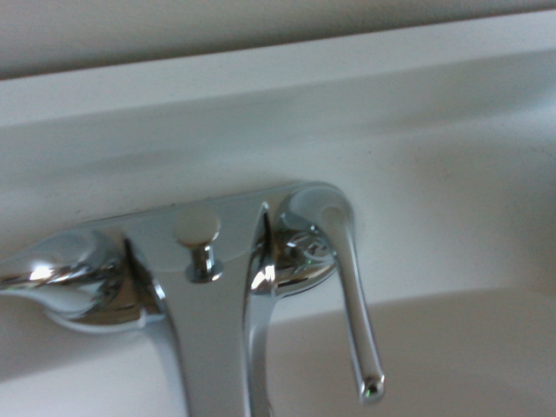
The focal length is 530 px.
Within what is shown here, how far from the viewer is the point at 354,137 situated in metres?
0.278

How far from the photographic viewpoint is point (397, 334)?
26.1cm

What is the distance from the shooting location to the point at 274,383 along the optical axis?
0.822 ft

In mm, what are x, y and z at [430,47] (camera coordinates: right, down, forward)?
(70, -72, 245)

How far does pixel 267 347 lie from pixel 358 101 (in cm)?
12.7

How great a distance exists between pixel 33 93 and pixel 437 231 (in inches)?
7.92

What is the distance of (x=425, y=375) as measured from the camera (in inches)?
10.16

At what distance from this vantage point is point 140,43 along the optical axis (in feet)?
0.848

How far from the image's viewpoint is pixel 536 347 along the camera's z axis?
0.266 metres

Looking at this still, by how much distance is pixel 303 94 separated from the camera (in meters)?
0.243

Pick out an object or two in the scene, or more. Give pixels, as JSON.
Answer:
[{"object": "faucet", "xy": [213, 321]}]

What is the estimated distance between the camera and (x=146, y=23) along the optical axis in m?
0.250

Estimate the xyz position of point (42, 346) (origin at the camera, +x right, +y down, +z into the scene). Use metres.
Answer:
(-0.108, 0.065, 0.242)

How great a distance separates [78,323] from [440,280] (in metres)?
0.176
